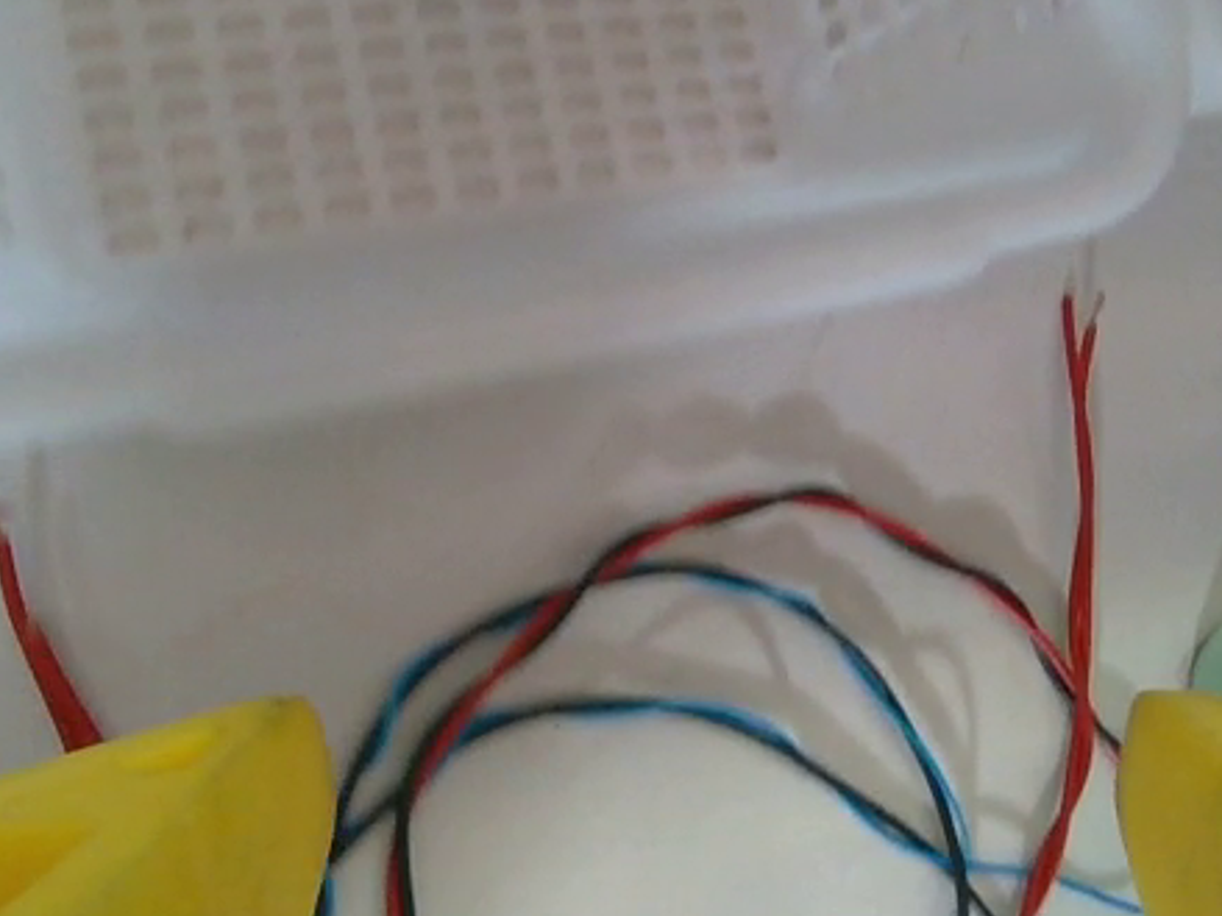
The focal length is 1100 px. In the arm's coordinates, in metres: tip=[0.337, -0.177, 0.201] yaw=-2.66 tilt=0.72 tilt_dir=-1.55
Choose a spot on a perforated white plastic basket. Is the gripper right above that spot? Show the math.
Perforated white plastic basket: at (162, 162)
Going straight down, the gripper lands at: (449, 628)
Offset right in the image ~ -0.069 m
Offset up in the image ~ 0.106 m
Image right, in the arm's axes = (cos(yaw), sin(yaw)) = (cos(-2.66), sin(-2.66)) = (-0.886, -0.463)
Image up, in the arm's axes = (-sin(yaw), cos(yaw)) = (0.463, -0.886)
Move = offset right * image right + offset up * image up = -0.069 * (-0.886, -0.463) + 0.106 * (0.463, -0.886) = (0.110, -0.062) m
Goal = tip + move = (0.337, -0.177) + (0.110, -0.062) = (0.447, -0.239) m
Length of the move = sqrt(0.110**2 + (-0.062)**2) = 0.126 m
Lined up (within 0.02 m)? 0.126 >= 0.02, so no
